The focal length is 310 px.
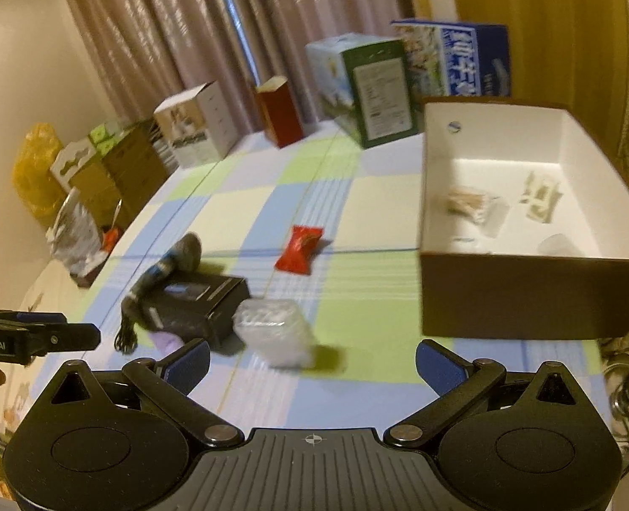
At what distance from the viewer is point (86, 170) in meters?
1.043

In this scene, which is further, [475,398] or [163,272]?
[163,272]

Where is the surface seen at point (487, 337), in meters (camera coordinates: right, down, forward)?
(0.166, 0.077, 0.264)

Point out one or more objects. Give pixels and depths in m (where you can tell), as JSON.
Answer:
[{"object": "clear packet", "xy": [273, 331]}, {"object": "open tray", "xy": [436, 209], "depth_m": 0.405}, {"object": "curtain", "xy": [166, 49], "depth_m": 1.285}, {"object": "red candy", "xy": [298, 250], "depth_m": 0.394}]

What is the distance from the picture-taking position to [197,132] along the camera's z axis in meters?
0.677

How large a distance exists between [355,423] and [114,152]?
137.6cm

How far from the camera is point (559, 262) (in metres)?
0.175

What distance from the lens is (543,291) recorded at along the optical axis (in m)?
0.199

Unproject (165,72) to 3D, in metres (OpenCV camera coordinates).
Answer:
(-0.792, -0.992, 1.358)

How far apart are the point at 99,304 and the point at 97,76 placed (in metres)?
1.862

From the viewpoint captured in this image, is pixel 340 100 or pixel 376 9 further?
pixel 376 9

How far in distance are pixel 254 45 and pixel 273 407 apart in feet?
4.998

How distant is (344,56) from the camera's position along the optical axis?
1.495 feet

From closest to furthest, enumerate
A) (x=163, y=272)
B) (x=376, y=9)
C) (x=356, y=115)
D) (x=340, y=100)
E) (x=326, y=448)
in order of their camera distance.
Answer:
(x=326, y=448), (x=163, y=272), (x=356, y=115), (x=340, y=100), (x=376, y=9)

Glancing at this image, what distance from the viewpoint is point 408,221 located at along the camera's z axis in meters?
0.414

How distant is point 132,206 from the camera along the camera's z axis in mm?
1213

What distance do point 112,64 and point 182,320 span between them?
2.007 metres

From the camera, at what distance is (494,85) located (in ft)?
1.408
